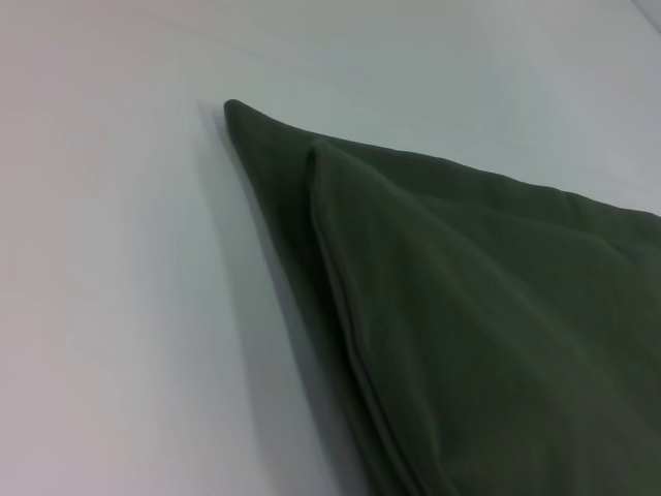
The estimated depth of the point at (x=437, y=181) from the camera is 13.5 in.
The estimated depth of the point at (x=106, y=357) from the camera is 7.3 in.
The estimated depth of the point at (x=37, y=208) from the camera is 8.1 in.
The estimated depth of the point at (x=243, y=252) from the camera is 9.4 in.
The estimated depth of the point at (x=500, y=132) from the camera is 16.9 in.
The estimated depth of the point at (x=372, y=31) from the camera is 16.5 in.
